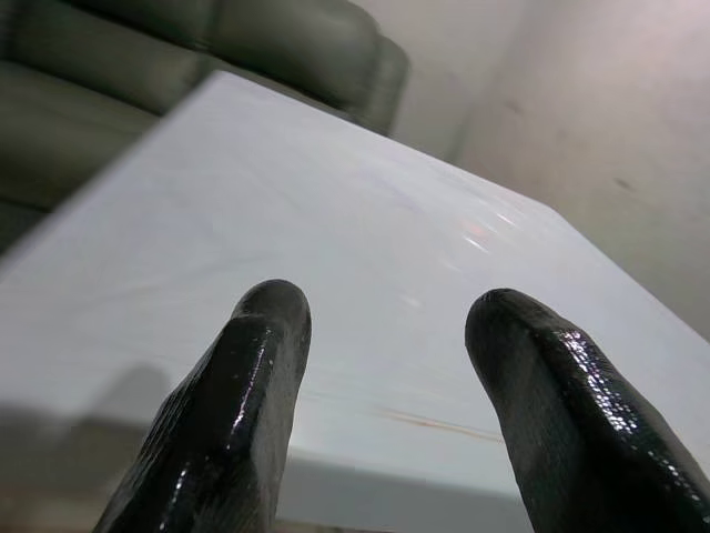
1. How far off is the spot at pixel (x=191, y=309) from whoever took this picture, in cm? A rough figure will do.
22cm
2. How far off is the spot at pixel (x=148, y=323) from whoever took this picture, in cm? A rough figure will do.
20cm
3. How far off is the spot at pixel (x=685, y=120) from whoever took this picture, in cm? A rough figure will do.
94cm
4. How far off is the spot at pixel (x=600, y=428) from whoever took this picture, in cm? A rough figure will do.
6cm
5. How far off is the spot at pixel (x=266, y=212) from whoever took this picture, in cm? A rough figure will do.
36cm
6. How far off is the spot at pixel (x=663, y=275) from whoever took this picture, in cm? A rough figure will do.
90cm
